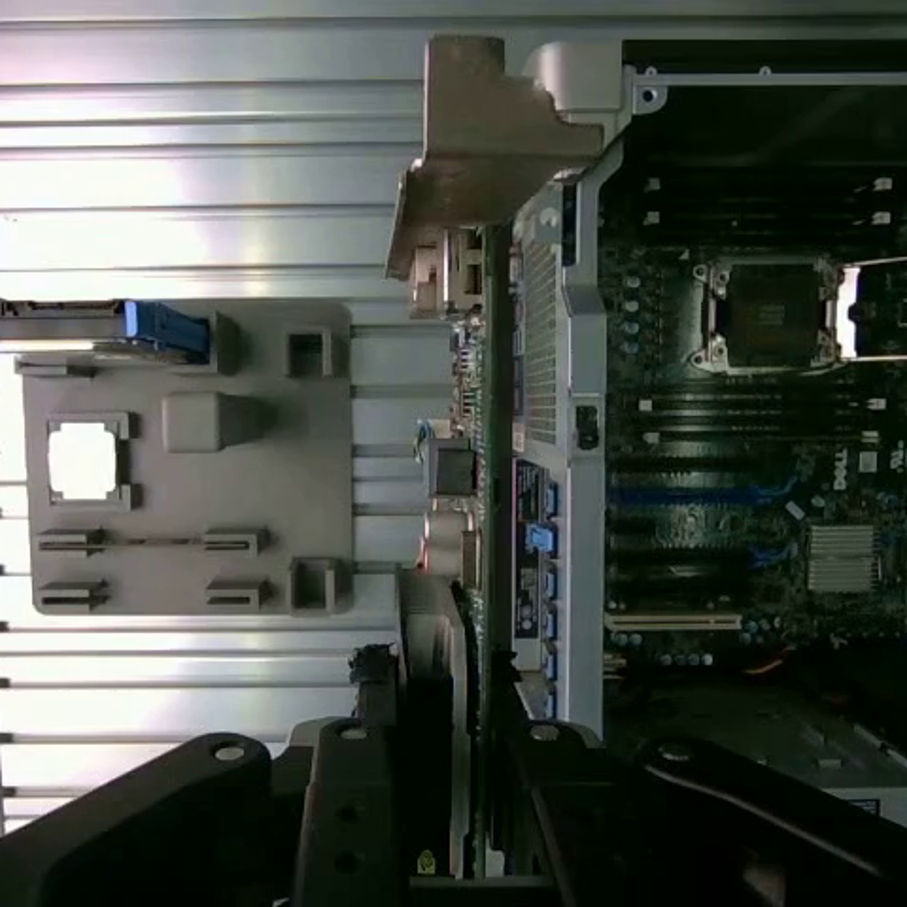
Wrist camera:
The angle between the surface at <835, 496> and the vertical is 88 degrees.
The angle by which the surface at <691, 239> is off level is 5 degrees.
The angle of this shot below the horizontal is 85 degrees.
